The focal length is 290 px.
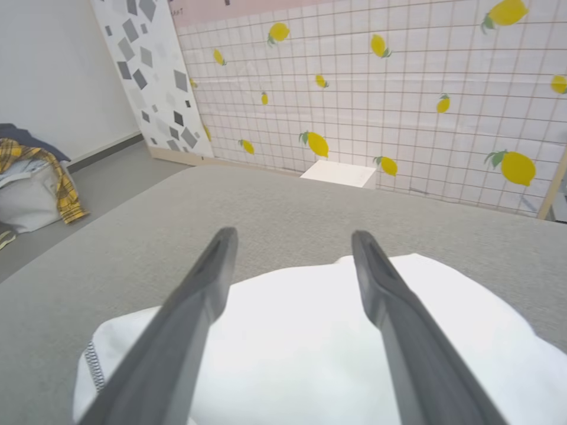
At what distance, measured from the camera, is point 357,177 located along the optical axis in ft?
3.058

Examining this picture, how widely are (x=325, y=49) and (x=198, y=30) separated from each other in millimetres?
505

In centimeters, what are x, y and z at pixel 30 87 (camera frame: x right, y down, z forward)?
(-132.6, -65.9, 148.3)

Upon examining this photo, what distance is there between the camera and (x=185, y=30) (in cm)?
107.4

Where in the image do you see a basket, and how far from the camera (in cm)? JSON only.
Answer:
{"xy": [22, 207], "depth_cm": 119.7}

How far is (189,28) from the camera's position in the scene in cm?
105.9

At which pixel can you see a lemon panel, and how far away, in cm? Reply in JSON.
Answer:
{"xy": [409, 89], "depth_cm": 78.6}

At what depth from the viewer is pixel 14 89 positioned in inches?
56.41

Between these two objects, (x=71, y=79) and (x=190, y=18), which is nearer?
(x=190, y=18)

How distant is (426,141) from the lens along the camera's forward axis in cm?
83.5

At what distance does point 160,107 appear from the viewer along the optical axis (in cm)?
140.2

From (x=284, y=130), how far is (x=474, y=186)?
25.35 inches

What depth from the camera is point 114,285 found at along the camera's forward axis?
14.55 inches

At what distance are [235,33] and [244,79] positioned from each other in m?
0.149

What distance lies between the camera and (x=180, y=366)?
65 mm

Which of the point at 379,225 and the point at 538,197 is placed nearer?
the point at 379,225

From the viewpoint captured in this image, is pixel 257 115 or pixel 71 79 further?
pixel 71 79

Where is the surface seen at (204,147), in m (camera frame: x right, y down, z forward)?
(-0.377, -0.308, 1.395)

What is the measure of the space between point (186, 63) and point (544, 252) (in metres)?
1.257
